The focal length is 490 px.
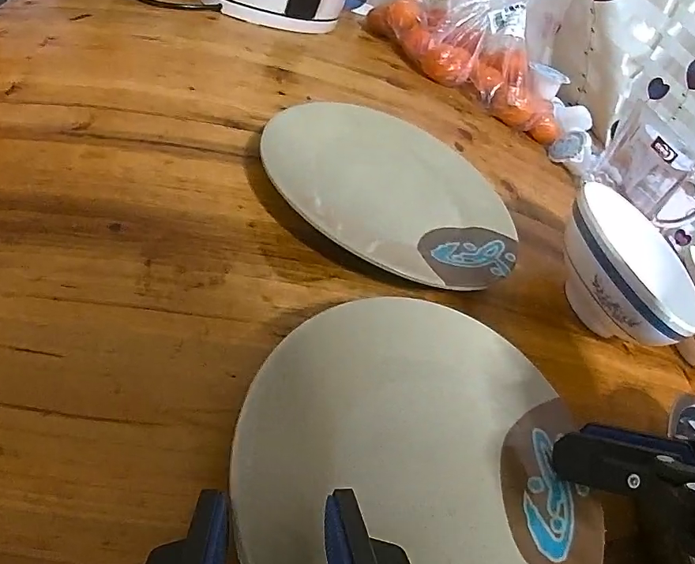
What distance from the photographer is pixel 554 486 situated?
168mm

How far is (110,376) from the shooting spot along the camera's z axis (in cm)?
14.6

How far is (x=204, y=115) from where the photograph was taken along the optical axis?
0.877 ft

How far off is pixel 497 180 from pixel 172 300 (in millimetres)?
274

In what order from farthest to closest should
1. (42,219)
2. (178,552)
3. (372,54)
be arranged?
(372,54)
(42,219)
(178,552)

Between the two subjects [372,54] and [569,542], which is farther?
[372,54]

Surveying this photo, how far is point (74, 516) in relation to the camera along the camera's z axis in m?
0.112

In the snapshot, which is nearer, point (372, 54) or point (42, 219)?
point (42, 219)

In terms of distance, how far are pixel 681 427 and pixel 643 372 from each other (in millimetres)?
84

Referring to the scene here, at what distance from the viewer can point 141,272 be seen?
0.179m

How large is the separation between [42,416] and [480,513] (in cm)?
15.4

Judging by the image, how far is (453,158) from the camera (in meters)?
0.306

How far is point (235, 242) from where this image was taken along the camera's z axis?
0.207 m

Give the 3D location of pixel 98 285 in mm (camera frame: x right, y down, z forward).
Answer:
(-93, -2, 167)

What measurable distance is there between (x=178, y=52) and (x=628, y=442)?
363mm

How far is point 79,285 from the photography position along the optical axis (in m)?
0.163

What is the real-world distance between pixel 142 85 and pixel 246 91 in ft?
0.222

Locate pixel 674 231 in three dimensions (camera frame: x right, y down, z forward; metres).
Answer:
(0.370, -0.077, 0.457)

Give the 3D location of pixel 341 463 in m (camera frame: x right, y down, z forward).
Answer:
(-0.001, 0.057, 0.146)

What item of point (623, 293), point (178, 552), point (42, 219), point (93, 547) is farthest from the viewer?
point (623, 293)

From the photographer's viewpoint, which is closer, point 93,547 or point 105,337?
point 93,547

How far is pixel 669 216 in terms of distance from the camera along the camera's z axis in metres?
0.450

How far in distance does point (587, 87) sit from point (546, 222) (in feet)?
1.465
